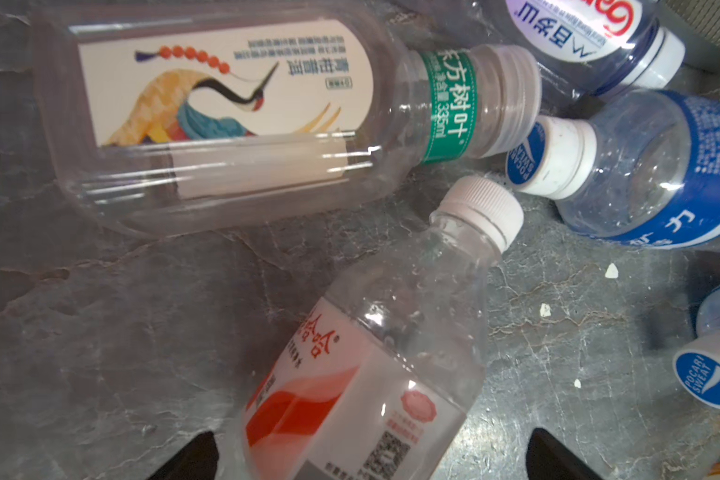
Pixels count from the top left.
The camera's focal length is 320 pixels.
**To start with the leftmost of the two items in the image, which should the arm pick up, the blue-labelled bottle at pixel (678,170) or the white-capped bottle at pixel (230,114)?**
The white-capped bottle.

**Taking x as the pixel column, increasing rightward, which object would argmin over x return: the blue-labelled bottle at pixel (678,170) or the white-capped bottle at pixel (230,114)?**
The white-capped bottle.

